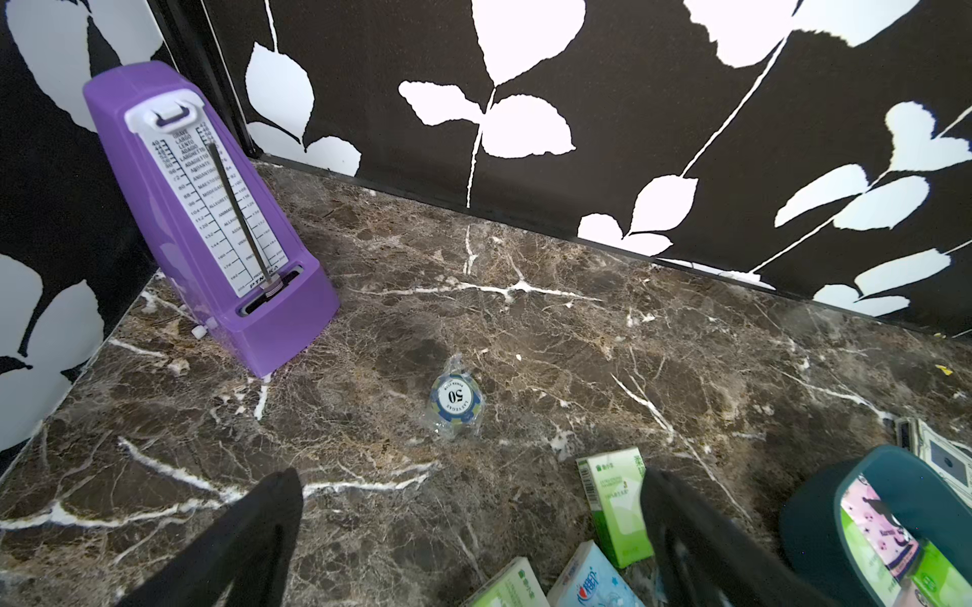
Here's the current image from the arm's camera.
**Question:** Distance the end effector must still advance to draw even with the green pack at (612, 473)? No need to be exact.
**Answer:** 13 cm.

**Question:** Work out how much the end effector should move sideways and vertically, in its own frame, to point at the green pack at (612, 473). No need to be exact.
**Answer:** 11 cm right and 17 cm down.

